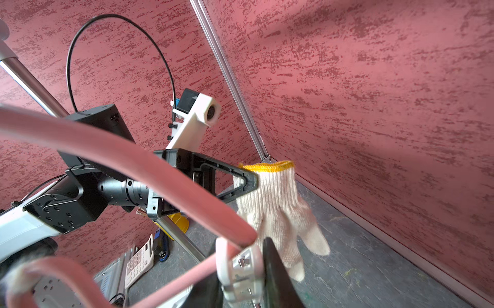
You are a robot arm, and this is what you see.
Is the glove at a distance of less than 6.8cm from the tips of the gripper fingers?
no
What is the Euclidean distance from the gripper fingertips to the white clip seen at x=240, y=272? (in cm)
2.2cm
